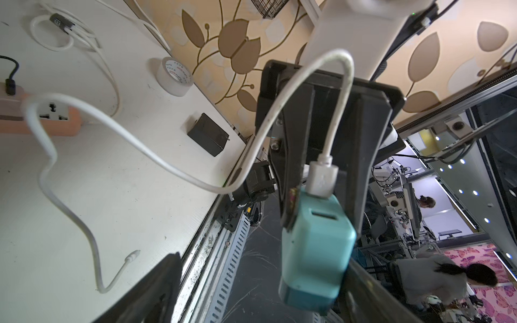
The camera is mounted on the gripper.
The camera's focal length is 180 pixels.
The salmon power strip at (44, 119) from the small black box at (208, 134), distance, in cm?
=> 29.5 centimeters
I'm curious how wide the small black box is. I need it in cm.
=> 10.0 centimeters
